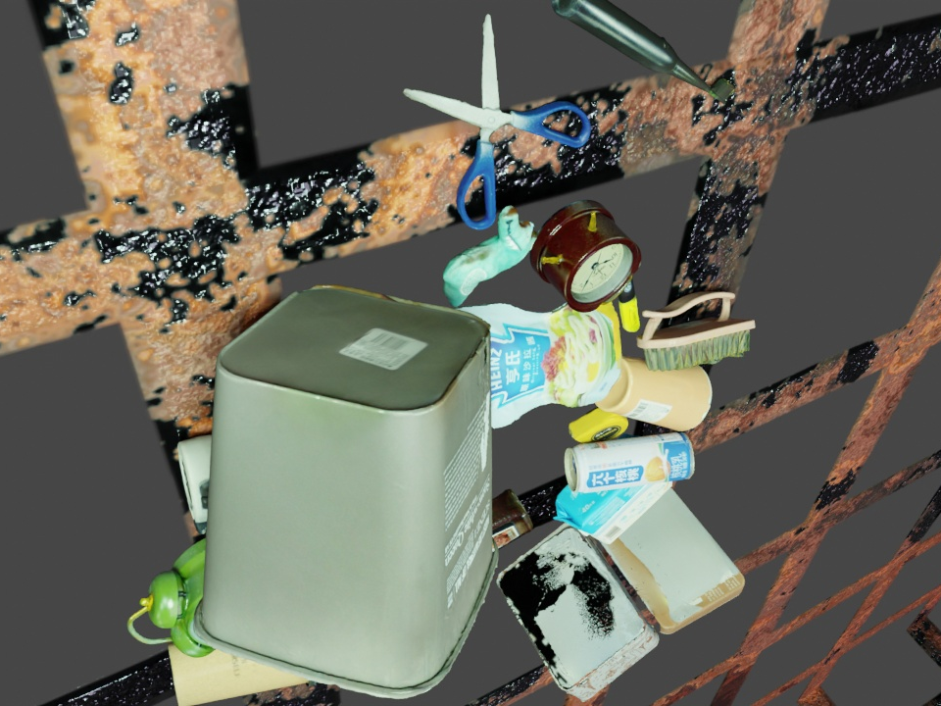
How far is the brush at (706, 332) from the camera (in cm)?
92.9
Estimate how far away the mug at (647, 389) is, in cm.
96.0
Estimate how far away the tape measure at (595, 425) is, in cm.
99.2
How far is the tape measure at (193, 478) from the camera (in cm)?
69.1
